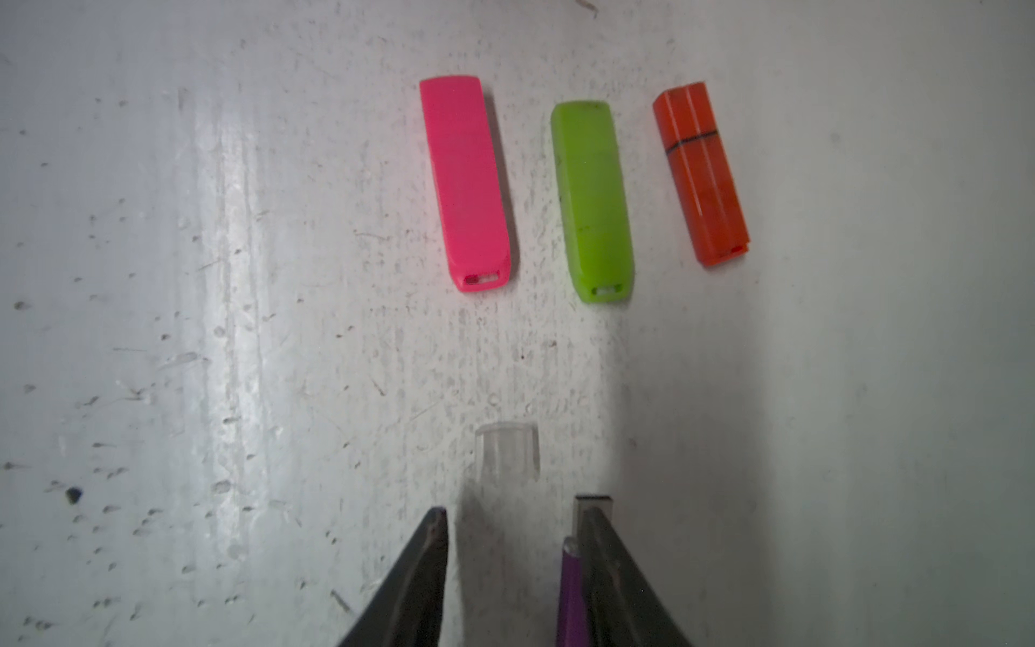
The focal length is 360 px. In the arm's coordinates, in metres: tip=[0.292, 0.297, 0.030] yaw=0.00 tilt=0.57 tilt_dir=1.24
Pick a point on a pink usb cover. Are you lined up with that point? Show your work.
Pink usb cover: at (450, 95)
Where the gripper would land: (504, 501)
Error right in the image ≈ -0.019 m
Error up in the image ≈ 0.110 m
Image right, in the arm's axes = (cos(yaw), sin(yaw)) = (cos(0.00), sin(0.00)) = (1.000, 0.000)
Image up, in the arm's axes = (-sin(yaw), cos(yaw)) = (0.000, 1.000)
Move = error right * image right + error up * image up = -0.019 * (1.000, 0.000) + 0.110 * (0.000, 1.000) = (-0.019, 0.110) m
Goal = tip + move = (0.292, 0.297) + (-0.019, 0.110) = (0.273, 0.407) m
Distance to move = sqrt((-0.019)^2 + 0.110^2) = 0.112 m
Lined up (within 0.02 m)? 0.112 >= 0.02, so no
